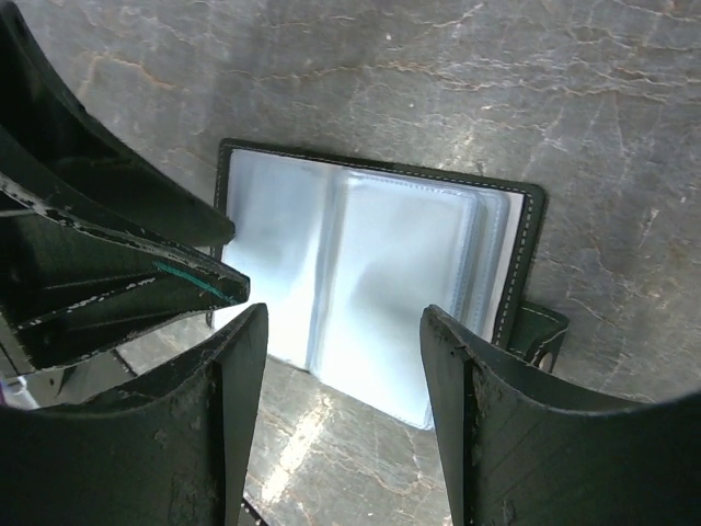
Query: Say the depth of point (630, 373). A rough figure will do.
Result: About 14 cm
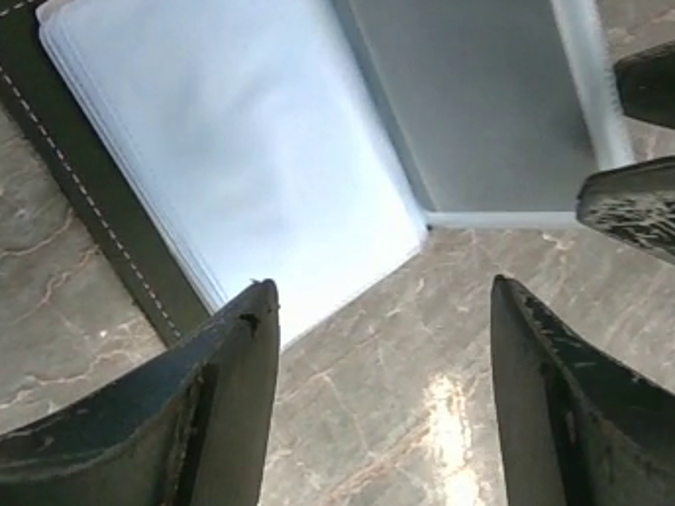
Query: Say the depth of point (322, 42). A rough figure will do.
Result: About 18 cm
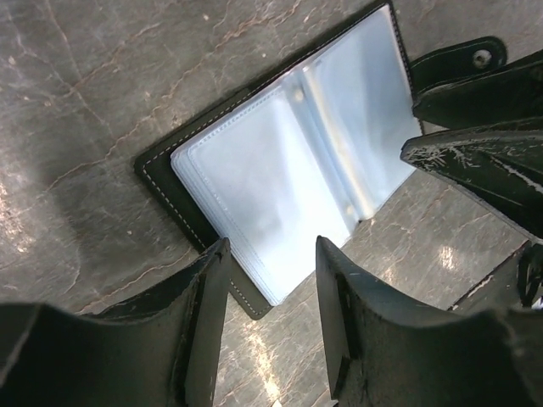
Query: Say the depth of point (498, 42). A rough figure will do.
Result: About 17 cm
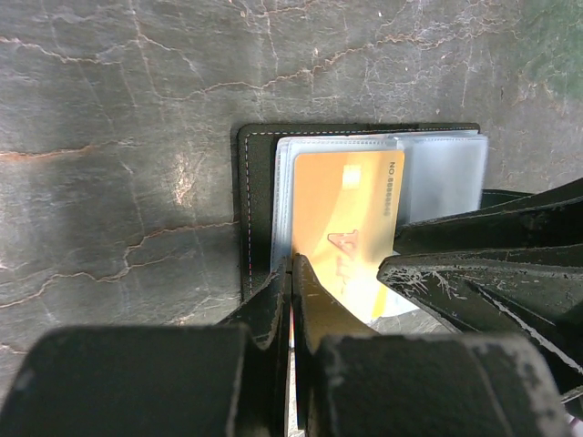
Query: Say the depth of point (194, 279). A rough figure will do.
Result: About 14 cm
